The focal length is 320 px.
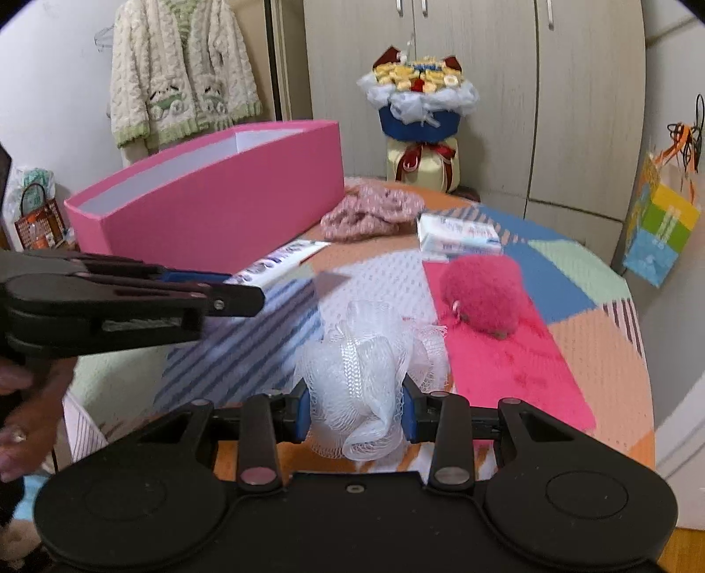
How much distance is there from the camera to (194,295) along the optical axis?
12.2cm

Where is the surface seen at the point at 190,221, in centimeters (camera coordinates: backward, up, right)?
(-22.9, 6.7, -12.9)

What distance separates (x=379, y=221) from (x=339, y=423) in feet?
0.796

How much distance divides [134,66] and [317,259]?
1.003m

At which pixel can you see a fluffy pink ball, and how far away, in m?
[482,292], 0.205 m

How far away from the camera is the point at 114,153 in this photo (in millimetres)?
1146

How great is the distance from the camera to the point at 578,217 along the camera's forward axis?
0.825m

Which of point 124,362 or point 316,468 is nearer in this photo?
point 316,468

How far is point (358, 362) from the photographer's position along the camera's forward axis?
121 mm

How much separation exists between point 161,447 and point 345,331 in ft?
0.289

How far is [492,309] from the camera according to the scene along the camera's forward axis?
0.202 m

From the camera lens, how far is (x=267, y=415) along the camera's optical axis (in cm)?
8.2

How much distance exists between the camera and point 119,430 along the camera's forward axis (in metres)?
0.162

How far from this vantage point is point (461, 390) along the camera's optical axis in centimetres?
18.1

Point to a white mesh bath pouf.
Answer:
[359, 378]

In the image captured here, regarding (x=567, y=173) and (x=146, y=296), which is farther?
(x=567, y=173)

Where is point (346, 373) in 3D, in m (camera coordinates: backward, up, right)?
(-0.120, -0.025, -0.003)

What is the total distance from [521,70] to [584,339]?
2.796ft
